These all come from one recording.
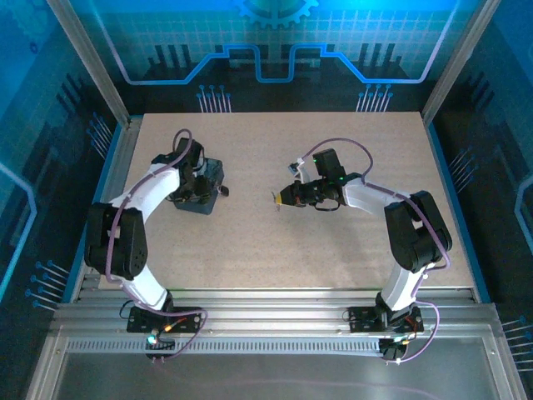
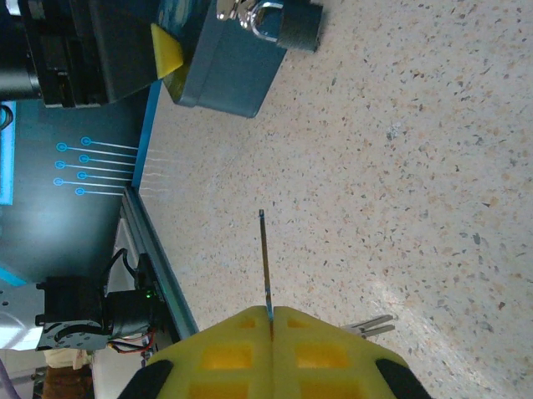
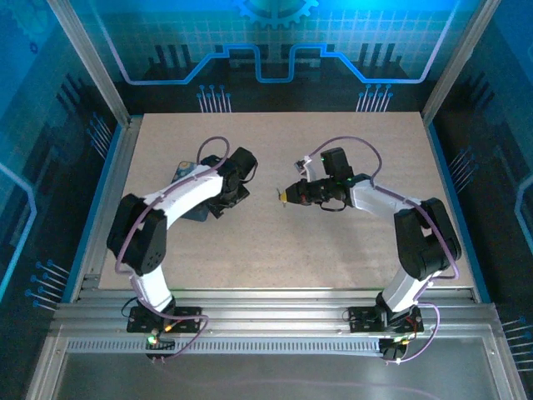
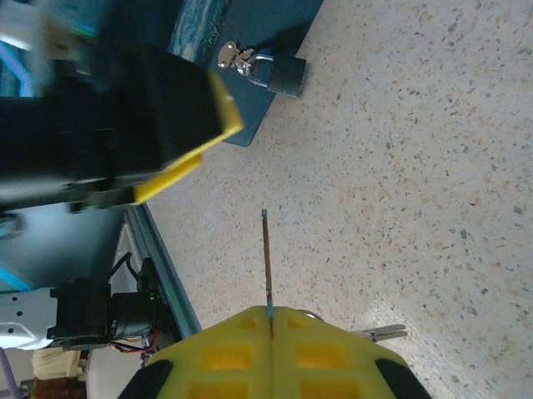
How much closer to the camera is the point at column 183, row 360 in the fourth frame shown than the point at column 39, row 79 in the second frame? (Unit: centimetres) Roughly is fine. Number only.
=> 13
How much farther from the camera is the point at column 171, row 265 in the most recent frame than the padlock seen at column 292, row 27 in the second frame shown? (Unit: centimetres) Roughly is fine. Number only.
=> 26
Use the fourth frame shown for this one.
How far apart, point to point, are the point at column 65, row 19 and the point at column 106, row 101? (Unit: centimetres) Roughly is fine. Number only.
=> 8
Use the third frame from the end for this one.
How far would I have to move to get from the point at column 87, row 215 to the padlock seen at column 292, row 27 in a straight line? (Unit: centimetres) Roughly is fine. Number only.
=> 64
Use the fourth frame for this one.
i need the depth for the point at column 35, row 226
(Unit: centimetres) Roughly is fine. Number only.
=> 66
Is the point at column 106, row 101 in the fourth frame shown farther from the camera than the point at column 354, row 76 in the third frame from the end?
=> nope
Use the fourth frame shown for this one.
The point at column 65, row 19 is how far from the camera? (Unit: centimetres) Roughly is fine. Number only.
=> 18
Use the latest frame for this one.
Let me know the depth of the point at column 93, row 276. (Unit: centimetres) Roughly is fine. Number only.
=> 79
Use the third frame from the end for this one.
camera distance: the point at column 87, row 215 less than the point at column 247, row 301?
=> nope
